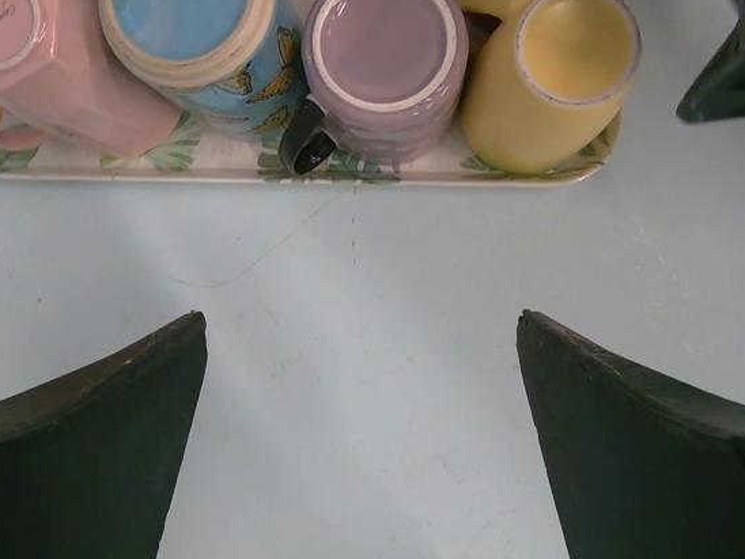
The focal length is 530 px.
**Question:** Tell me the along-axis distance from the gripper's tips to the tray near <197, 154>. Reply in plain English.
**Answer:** The along-axis distance from the fingertips to the tray near <197, 154> works out to 19.8 centimetres.

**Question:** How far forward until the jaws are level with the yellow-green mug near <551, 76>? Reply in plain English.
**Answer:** The gripper's remaining advance to be level with the yellow-green mug near <551, 76> is 13.2 centimetres.

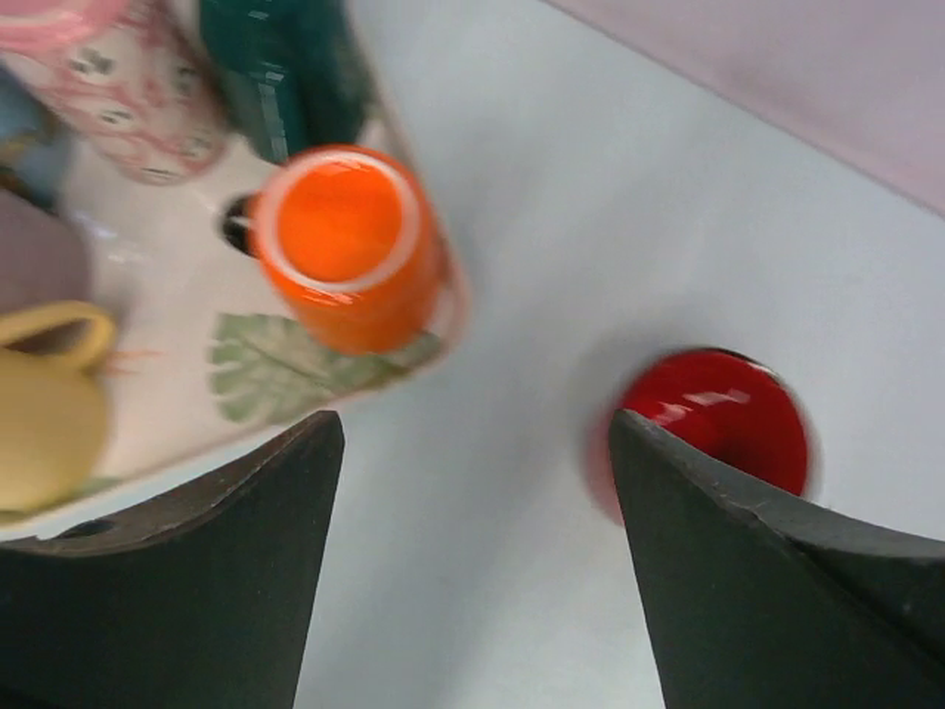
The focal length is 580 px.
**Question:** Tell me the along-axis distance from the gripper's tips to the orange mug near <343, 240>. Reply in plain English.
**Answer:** The along-axis distance from the fingertips to the orange mug near <343, 240> works out to 12.3 centimetres.

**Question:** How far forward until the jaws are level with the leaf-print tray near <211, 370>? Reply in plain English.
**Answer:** The gripper's remaining advance to be level with the leaf-print tray near <211, 370> is 12.1 centimetres.

